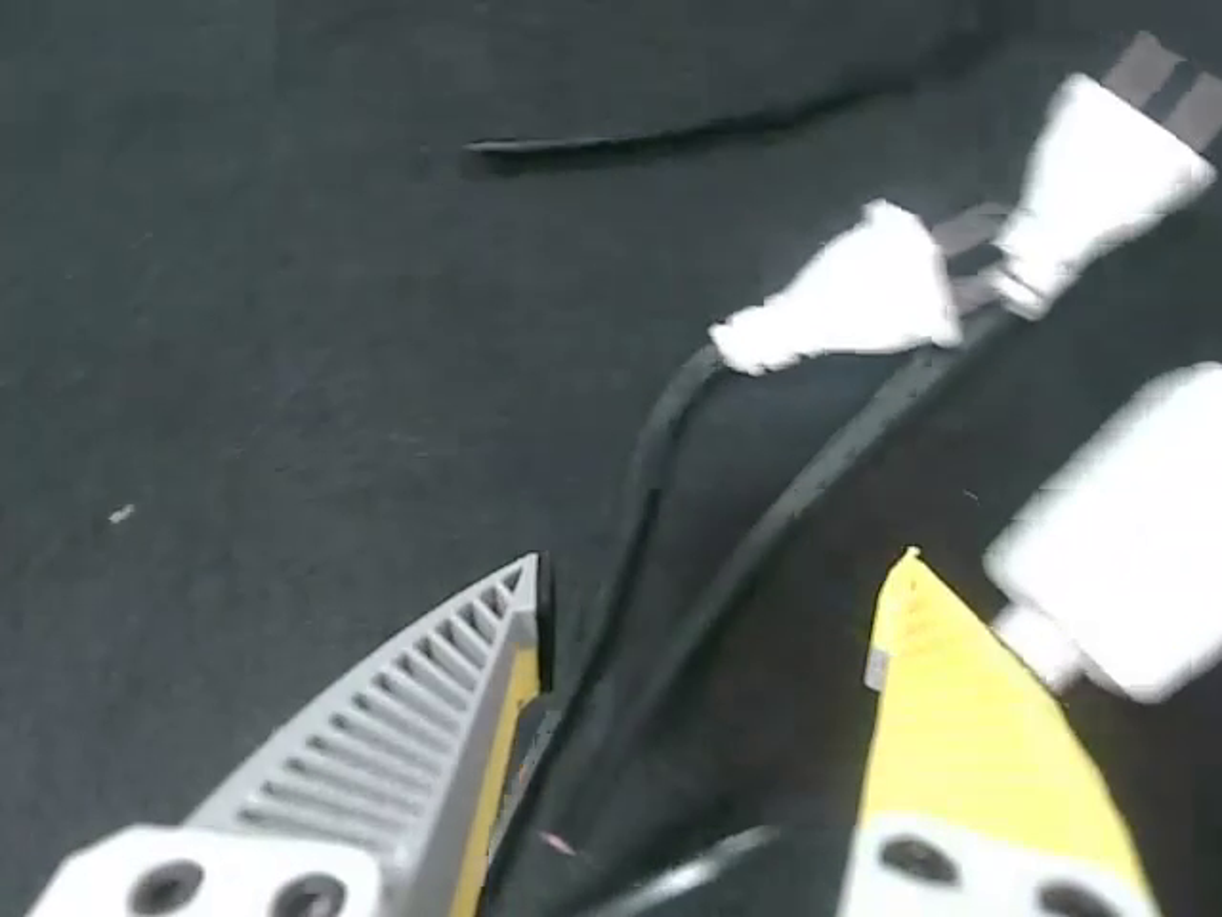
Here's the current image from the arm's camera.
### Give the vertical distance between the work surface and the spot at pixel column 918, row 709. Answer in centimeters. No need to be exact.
8 cm

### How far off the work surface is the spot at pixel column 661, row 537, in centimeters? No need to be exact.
0 cm

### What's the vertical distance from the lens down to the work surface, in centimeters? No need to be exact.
17 cm

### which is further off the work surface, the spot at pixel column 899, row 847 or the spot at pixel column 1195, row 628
the spot at pixel column 899, row 847

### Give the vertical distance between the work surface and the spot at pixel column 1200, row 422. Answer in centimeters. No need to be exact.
2 cm

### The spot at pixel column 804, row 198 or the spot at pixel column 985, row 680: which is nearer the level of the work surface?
the spot at pixel column 804, row 198

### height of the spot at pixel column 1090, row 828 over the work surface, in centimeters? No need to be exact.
9 cm

